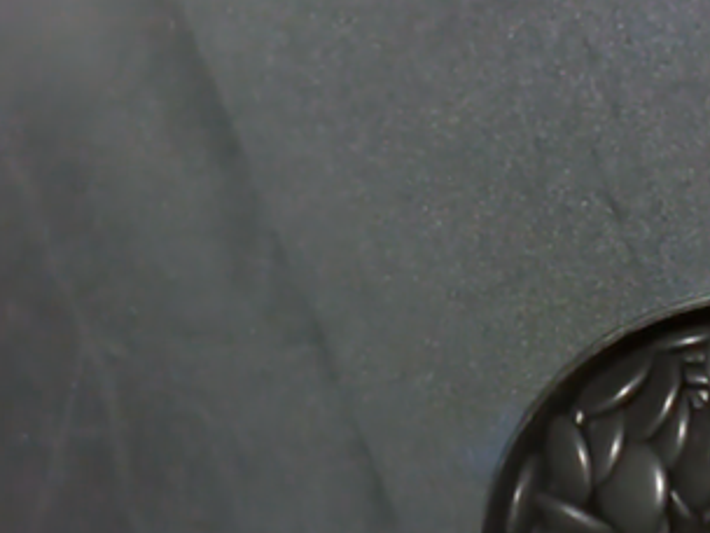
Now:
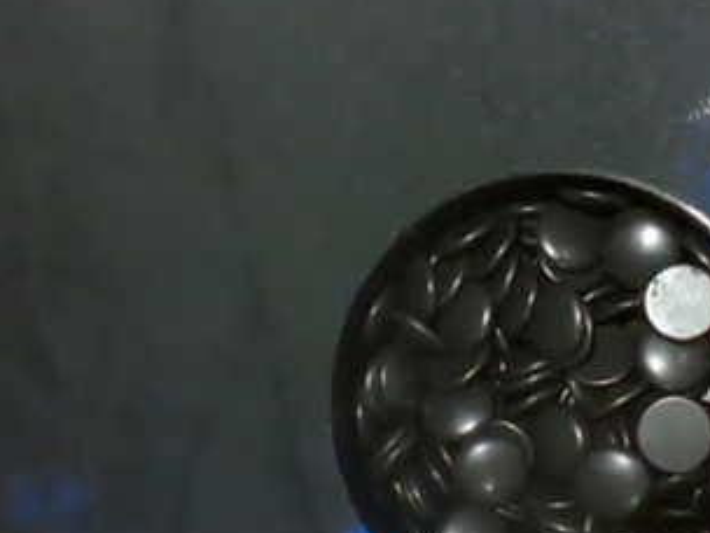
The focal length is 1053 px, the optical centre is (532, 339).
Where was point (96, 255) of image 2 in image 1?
[184, 448]
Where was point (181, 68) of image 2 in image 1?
[245, 219]
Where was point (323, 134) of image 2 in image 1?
[419, 270]
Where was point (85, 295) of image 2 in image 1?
[178, 495]
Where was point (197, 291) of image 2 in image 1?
[302, 474]
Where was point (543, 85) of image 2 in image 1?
[676, 169]
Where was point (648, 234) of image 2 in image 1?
out of view
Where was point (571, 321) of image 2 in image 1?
out of view
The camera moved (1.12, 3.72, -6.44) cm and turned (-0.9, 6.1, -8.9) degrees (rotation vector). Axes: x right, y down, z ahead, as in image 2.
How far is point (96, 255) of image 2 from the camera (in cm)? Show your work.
Match in image 1: (184, 448)
Lens distortion: small
Corrected for the turn = (184, 448) rotated by (0.9, -6.1, 8.9) degrees = (43, 369)
Shift in y = 369 - 255 = 114 px
Pixels from centre = 369 - 339 = 30 px
Depth = (focal length · move down - pixels from centre · move ahead) / shift = (1053 · 3.72 - 30 · (-6.44)) / 114 = (3917.16 - (-193.2)) / 114 = 4110.36 / 114 = 36.1 cm
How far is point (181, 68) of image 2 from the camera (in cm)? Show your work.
Match in image 1: (245, 219)
Lens distortion: small
Corrected for the turn = (245, 219) rotated by (0.9, -6.1, 8.9) degrees = (145, 144)
Shift in y = 144 - 68 = 76 px
Pixels from centre = 144 - 339 = -195 px
Depth = (focal length · move down - pixels from centre · move ahead) / shift = (1053 · 3.72 - (-195) · (-6.44)) / 76 = (3917.16 - 1255.8) / 76 = 2661.36 / 76 = 35.0 cm
